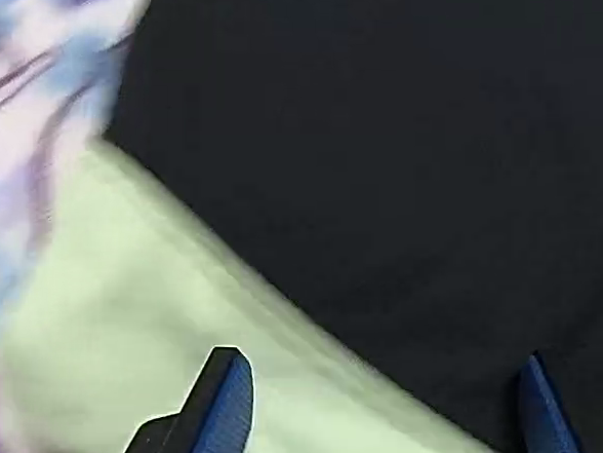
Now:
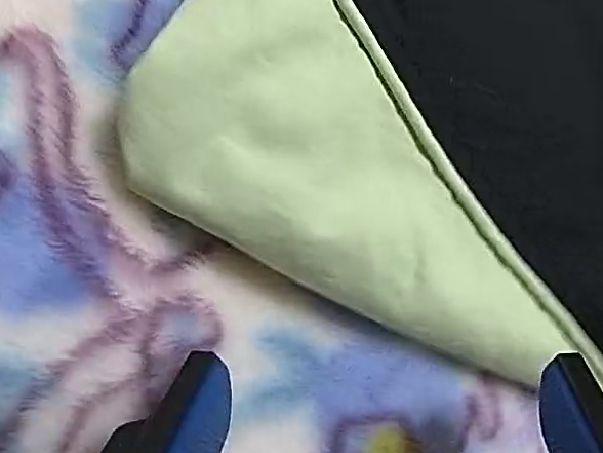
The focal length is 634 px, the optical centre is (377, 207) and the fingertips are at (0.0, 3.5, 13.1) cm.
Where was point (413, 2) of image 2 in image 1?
[269, 182]
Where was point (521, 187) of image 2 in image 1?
[446, 340]
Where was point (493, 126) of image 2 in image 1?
[397, 281]
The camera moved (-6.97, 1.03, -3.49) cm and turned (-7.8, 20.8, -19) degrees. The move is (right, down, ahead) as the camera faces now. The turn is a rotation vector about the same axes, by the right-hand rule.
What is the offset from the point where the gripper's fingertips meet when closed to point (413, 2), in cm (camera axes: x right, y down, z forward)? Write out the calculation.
In image 1: (269, 182)
Lens distortion: small
Corrected for the turn = (269, 182) rotated by (7.8, -20.8, 19) degrees = (37, 4)
Disparity in x = 37 - 413 = -376 px
Pixels from centre = 37 - 377 = -340 px
Depth = (focal length * move right - pixels from centre * move ahead) / disparity = (634 * (-6.97) - (-340) * (-3.49)) / (-376) = (-4418.98 - 1186.6) / (-376) = -5605.58 / (-376) = 14.9 cm
Right of the camera ≈ 0.9 cm
Down from the camera ≈ -5.0 cm
From the fingertips = (right, down, depth) - fingertips = (0.9, -5.0, 14.9) - (0.0, 3.5, 13.1) = (0.9, -8.5, 1.8) cm
Between the fingers? no
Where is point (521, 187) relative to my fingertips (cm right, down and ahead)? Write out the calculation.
In image 1: (446, 340)
Lens distortion: small
Corrected for the turn = (446, 340) rotated by (7.8, -20.8, 19) degrees = (183, 232)
Disparity in x = 183 - 521 = -338 px
Pixels from centre = 183 - 377 = -194 px
Depth = (focal length * move right - pixels from centre * move ahead) / disparity = (634 * (-6.97) - (-194) * (-3.49)) / (-338) = (-4418.98 - 677.06) / (-338) = -5096.04 / (-338) = 15.1 cm
Right of the camera = (x - centre x) * depth / focal length = (521 - 377) * 15.1 / 634 = 3.4 cm
Down from the camera = (y - centre y) * depth / focal length = (187 - 207) * 15.1 / 634 = -0.5 cm
From the fingertips = (right, down, depth) - fingertips = (3.4, -0.5, 15.1) - (0.0, 3.5, 13.1) = (3.4, -4.0, 2.0) cm
Between the fingers? no
